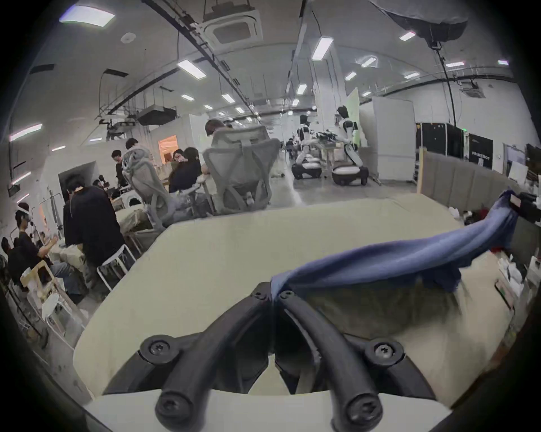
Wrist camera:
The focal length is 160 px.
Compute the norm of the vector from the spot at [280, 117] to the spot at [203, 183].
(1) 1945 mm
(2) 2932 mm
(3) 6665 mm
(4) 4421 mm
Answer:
(3)
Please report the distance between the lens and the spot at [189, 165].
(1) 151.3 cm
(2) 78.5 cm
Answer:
(1)
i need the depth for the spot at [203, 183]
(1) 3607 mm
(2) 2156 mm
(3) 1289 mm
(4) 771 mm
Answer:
(3)
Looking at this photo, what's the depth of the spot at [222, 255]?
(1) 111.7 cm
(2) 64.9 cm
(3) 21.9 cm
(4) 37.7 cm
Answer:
(2)
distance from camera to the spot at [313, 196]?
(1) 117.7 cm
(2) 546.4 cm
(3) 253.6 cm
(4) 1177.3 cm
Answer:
(3)
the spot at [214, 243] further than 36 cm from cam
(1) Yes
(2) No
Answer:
(1)
